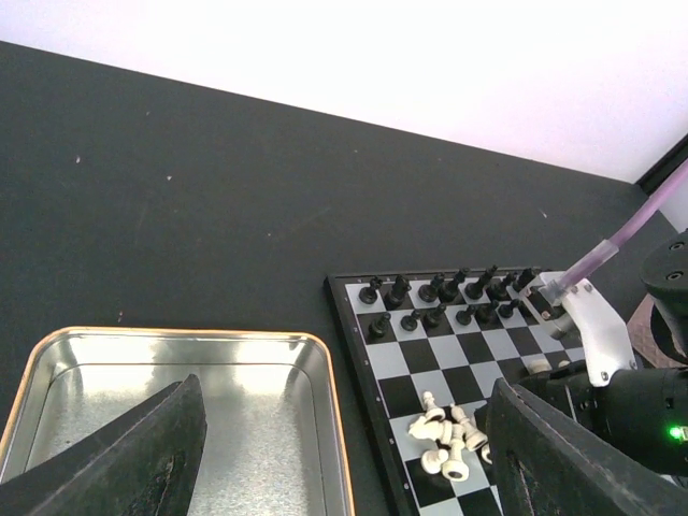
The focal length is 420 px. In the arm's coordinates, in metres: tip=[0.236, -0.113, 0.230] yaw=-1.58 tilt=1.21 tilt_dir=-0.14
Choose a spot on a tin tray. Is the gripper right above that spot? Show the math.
Tin tray: at (275, 452)
Where the gripper would land: below the picture
Error right in the picture ~ 0.020 m
Error up in the picture ~ 0.060 m
Picture right, in the arm's axes = (cos(yaw), sin(yaw)) = (cos(-1.58), sin(-1.58)) = (-0.009, -1.000)
Picture up, in the arm's axes = (-sin(yaw), cos(yaw)) = (1.000, -0.009)
Move = error right * picture right + error up * picture up = 0.020 * (-0.009, -1.000) + 0.060 * (1.000, -0.009) = (0.060, -0.021) m
Target = tip + move = (0.236, -0.113) + (0.060, -0.021) = (0.296, -0.134) m
Length of the move = sqrt(0.060**2 + (-0.021)**2) = 0.064 m
Lined up (within 0.02 m)? 0.064 >= 0.02, so no
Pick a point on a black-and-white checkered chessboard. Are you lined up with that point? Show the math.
Black-and-white checkered chessboard: at (453, 360)
Where the gripper would land: below the picture
Error right in the picture ~ 0.169 m
Error up in the picture ~ 0.150 m
Picture right, in the arm's axes = (cos(yaw), sin(yaw)) = (cos(-1.58), sin(-1.58)) = (-0.009, -1.000)
Picture up, in the arm's axes = (-sin(yaw), cos(yaw)) = (1.000, -0.009)
Move = error right * picture right + error up * picture up = 0.169 * (-0.009, -1.000) + 0.150 * (1.000, -0.009) = (0.148, -0.170) m
Target = tip + move = (0.236, -0.113) + (0.148, -0.170) = (0.384, -0.283) m
Length of the move = sqrt(0.148**2 + (-0.170)**2) = 0.225 m
Lined up (within 0.02 m)? 0.225 >= 0.02, so no
